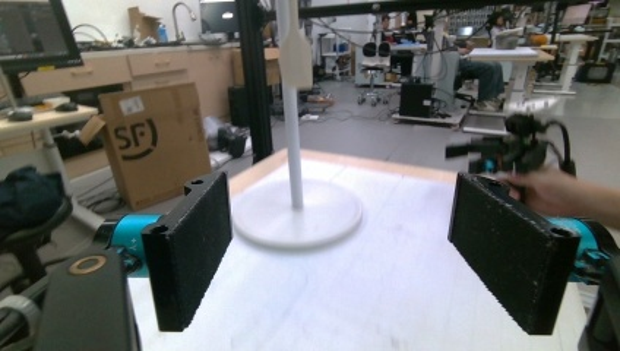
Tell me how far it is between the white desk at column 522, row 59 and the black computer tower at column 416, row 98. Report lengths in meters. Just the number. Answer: 0.935
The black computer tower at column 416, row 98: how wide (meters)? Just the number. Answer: 0.299
